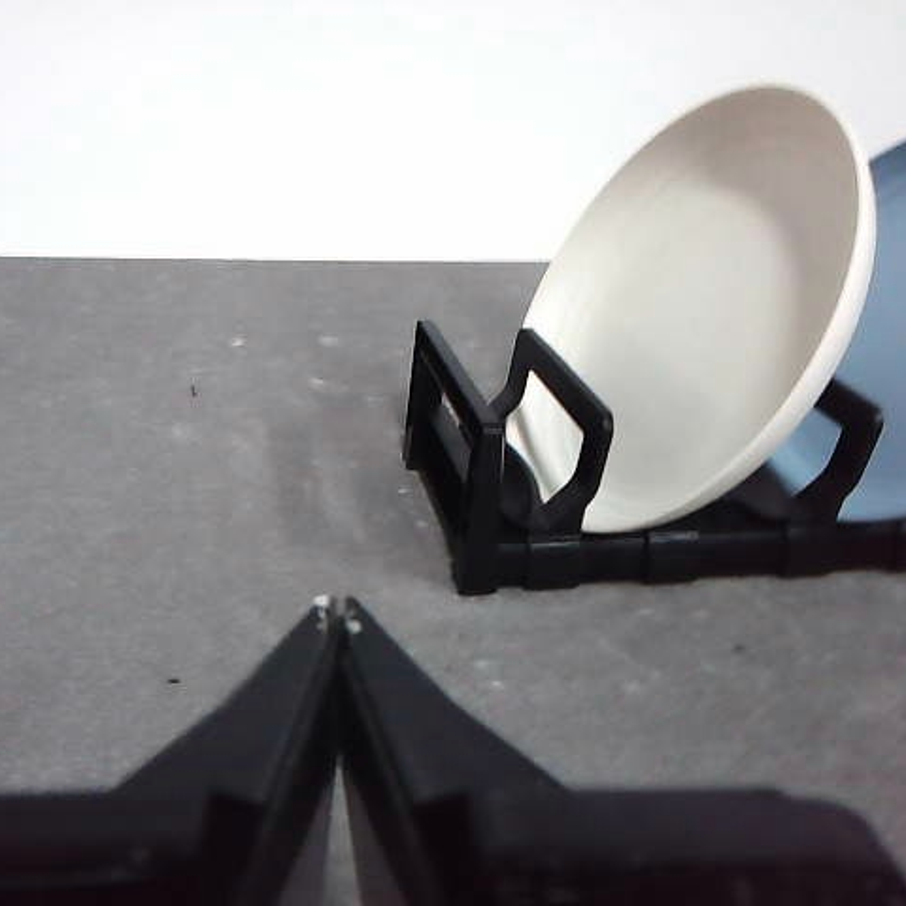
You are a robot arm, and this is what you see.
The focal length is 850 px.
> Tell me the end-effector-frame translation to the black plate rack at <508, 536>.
Right 7.3 cm, down 8.8 cm, forward 21.3 cm.
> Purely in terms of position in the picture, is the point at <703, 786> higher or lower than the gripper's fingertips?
Lower.
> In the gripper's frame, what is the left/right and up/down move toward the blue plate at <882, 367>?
Right 26.2 cm, down 3.4 cm.
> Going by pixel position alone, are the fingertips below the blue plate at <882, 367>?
Yes.
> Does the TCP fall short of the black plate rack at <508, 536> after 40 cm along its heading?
No.
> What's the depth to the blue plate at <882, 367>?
About 41.5 cm.
